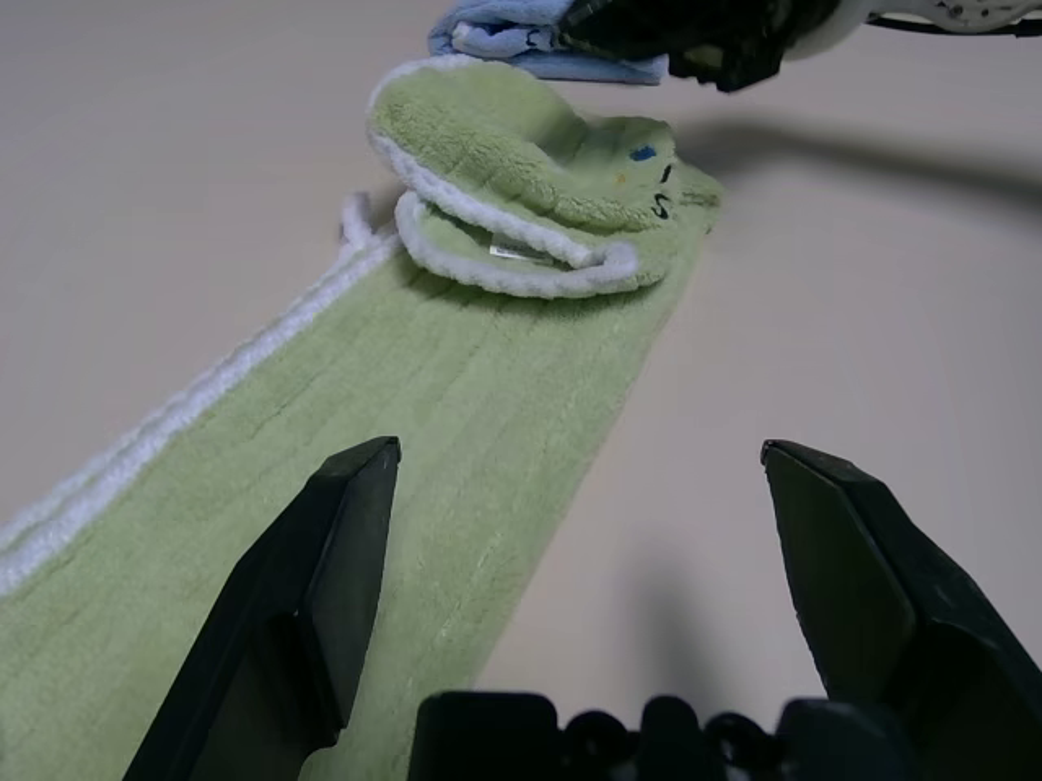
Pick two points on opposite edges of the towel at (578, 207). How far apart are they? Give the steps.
Real span: about 15.0 cm
Endpoints: (370, 133), (696, 249)
Span in pixels = sqrt((696 - 370)^2 + (249 - 133)^2) = 346 px
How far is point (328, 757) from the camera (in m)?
0.137
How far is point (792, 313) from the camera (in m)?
0.265
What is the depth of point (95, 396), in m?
0.219
